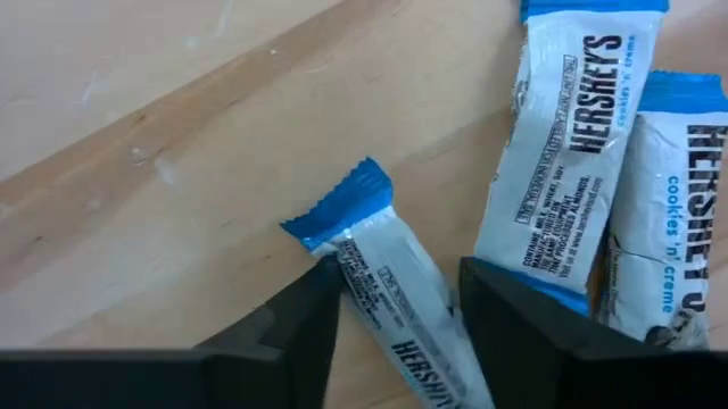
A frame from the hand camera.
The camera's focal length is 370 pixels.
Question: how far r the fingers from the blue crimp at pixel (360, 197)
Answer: 0.028m.

